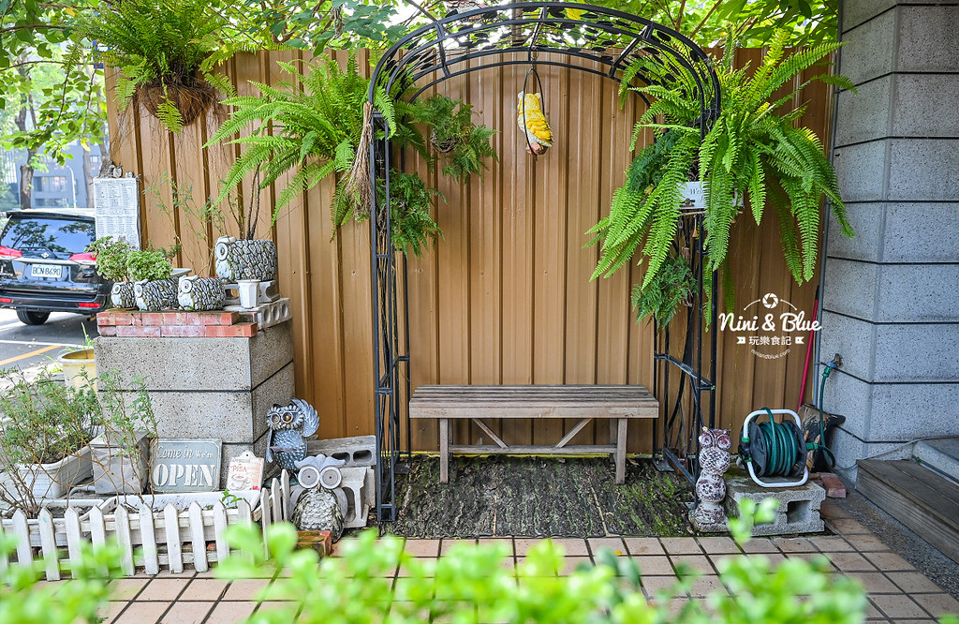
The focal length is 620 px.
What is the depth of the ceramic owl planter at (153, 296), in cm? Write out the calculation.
Edges: (134, 293), (177, 293)
Real size: about 23.9 cm
Apparent size = 177 - 134 = 43 px
Distance from the camera = focal length * real size / apparent size = 620 * 23.9 / 43 = 344.6 cm
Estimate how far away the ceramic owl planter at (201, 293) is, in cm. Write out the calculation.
Edges: (177, 293), (225, 293)
Real size: about 26.5 cm
Apparent size = 225 - 177 = 48 px
Distance from the camera = focal length * real size / apparent size = 620 * 26.5 / 48 = 342.3 cm
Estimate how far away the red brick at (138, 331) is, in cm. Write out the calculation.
Edges: (116, 331), (160, 331)
Real size: about 24.9 cm
Apparent size = 160 - 116 = 44 px
Distance from the camera = focal length * real size / apparent size = 620 * 24.9 / 44 = 350.9 cm
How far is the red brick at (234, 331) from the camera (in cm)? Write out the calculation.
Edges: (205, 330), (258, 330)
Real size: about 29.0 cm
Apparent size = 258 - 205 = 53 px
Distance from the camera = focal length * real size / apparent size = 620 * 29.0 / 53 = 339.2 cm
